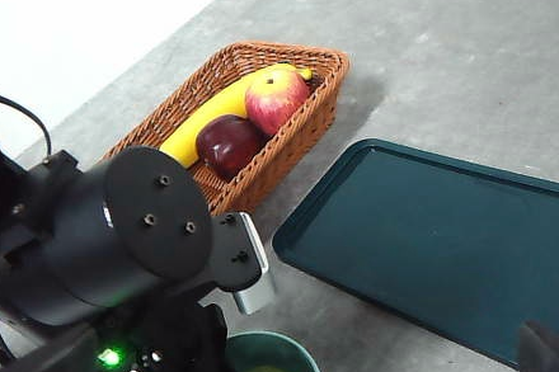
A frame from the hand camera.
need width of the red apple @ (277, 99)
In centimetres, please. 7.2 cm
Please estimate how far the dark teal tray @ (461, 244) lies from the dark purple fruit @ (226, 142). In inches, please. 9.7 in
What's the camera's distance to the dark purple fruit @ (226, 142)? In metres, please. 0.565 m
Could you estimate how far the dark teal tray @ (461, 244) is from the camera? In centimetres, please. 46.4 cm
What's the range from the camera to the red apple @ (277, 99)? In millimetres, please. 572 mm
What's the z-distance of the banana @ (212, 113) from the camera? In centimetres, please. 61.6 cm
